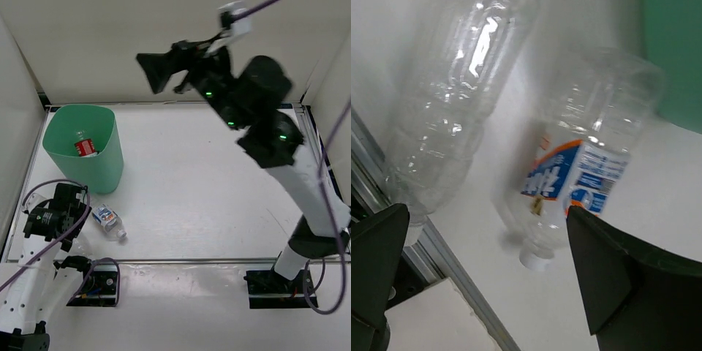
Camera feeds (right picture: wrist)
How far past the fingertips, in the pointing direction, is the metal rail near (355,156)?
Roughly 8.4 cm.
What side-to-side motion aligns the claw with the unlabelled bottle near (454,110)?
Left by 2.6 cm.
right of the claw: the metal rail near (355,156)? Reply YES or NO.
NO.
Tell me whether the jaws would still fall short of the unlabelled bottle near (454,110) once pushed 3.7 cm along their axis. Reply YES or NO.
YES.
